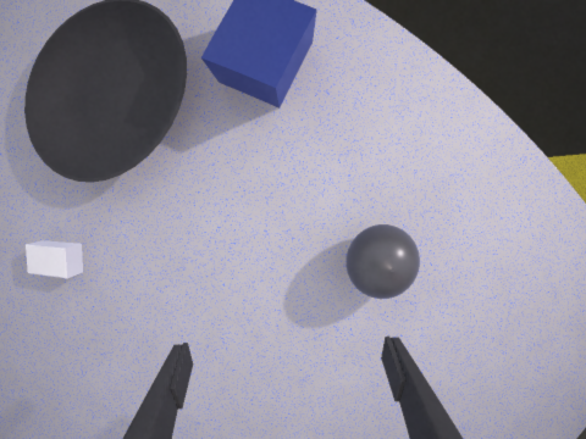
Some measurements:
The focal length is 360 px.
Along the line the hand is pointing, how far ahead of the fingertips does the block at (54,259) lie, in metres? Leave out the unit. 0.121
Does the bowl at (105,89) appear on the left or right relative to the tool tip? left
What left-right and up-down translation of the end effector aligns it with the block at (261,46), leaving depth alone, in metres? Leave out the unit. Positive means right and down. [-0.014, -0.134]
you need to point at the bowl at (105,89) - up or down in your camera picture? up
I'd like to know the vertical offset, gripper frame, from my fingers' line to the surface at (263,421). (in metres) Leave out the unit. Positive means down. 0.186
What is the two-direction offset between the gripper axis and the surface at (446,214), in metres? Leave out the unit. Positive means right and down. [0.140, -0.007]
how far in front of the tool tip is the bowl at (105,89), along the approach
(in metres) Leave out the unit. 0.190
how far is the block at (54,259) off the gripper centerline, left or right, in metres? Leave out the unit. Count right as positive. -0.201
